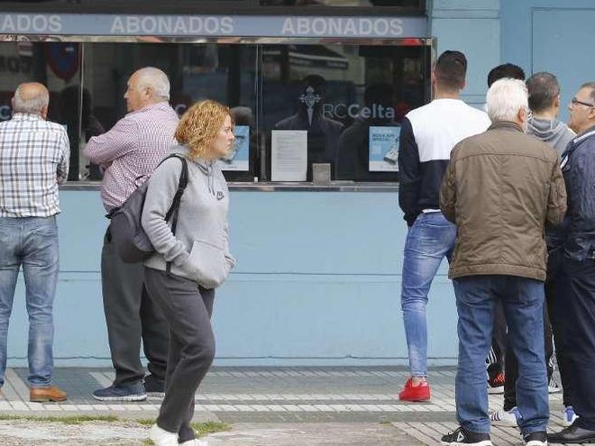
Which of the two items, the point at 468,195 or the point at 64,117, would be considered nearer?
the point at 468,195

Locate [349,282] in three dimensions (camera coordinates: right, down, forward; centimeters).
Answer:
(34, 39, 1984)

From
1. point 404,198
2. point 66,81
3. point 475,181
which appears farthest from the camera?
point 66,81

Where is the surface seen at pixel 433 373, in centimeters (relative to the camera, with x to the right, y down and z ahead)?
(87, 97, 1951)

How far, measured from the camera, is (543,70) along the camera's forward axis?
20497 millimetres

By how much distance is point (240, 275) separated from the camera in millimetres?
19662

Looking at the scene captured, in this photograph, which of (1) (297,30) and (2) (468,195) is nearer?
(2) (468,195)

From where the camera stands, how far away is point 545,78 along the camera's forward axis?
50.9ft

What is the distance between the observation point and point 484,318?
1401cm

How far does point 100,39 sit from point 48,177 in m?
2.90

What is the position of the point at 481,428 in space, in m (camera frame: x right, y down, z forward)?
(0.85, 0.95, 14.06)

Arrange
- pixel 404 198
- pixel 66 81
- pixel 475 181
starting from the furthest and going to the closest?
pixel 66 81, pixel 404 198, pixel 475 181

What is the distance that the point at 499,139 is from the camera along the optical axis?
45.6 ft

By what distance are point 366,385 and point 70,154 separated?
2.58 metres

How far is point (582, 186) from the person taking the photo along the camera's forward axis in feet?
47.4

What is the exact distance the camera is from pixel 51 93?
64.2 ft

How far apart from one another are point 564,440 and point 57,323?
546cm

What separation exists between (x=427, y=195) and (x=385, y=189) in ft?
11.1

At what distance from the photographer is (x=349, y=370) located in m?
19.7

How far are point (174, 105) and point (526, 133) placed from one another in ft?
16.2

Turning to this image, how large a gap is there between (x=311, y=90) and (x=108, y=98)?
1339mm

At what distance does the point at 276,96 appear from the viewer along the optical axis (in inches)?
783
